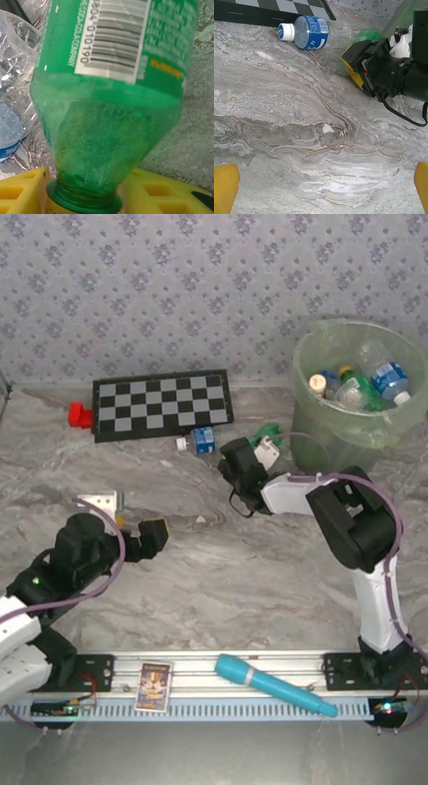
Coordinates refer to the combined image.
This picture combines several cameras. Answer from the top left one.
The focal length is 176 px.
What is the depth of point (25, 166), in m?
0.147
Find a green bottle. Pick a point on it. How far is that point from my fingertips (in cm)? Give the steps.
Where the fingertips would meet: pixel (83, 174), depth: about 9.3 cm
Green bottle: pixel (112, 112), depth: about 5.7 cm
Ahead = object depth - fingertip depth = 5.7 - 9.3 = -3.6 cm
Right of the fingertips: about 0.9 cm
Down from the fingertips: about -3.4 cm
Straight-line distance = sqrt(ahead^2 + right^2 + down^2) = sqrt((-3.6)^2 + 0.9^2 + (-3.4)^2) = 5.0 cm
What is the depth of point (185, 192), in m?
0.062
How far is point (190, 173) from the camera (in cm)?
7.9
